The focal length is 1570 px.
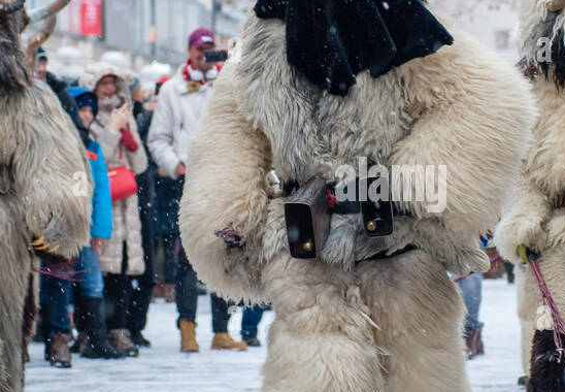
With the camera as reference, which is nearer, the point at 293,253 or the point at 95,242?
the point at 293,253

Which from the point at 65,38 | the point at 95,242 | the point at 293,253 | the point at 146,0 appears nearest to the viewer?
the point at 293,253

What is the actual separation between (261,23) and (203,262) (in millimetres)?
788

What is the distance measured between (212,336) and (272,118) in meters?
7.21

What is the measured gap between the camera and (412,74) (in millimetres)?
4998

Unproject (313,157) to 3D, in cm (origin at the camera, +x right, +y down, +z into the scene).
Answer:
(10, -12, 495)

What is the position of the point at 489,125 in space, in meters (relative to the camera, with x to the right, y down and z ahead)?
(0.65, -0.22, 4.93)

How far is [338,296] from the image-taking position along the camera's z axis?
485 centimetres

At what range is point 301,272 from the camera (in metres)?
4.86

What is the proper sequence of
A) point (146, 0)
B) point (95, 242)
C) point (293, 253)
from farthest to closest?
point (146, 0) → point (95, 242) → point (293, 253)

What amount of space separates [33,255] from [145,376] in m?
2.48

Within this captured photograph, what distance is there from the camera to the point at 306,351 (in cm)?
476

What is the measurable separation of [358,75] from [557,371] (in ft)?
5.54

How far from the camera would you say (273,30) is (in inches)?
198

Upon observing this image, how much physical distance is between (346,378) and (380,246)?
0.46 meters

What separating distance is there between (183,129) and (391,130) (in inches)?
271

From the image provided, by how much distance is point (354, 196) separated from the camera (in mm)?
4892

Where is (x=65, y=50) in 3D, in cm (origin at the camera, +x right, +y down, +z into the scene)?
(-215, -145, 1587)

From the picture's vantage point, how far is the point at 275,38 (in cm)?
501

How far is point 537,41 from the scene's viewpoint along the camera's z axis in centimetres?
608

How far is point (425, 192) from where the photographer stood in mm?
4862

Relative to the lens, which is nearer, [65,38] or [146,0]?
[65,38]

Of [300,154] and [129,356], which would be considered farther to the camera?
[129,356]
